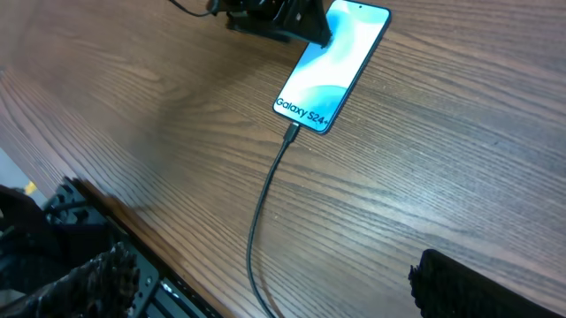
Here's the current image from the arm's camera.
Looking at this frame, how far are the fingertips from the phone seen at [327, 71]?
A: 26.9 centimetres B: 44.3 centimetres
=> A: 26.9 centimetres
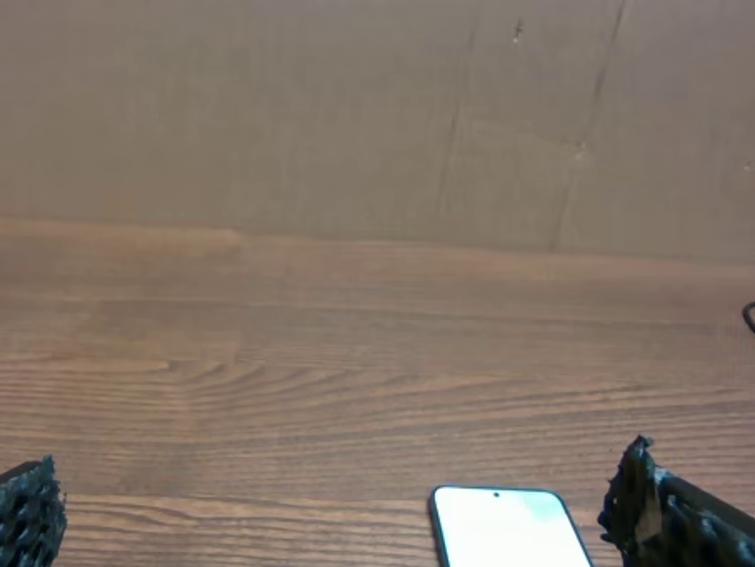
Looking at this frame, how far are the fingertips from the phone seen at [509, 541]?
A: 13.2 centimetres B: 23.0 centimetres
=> B: 23.0 centimetres
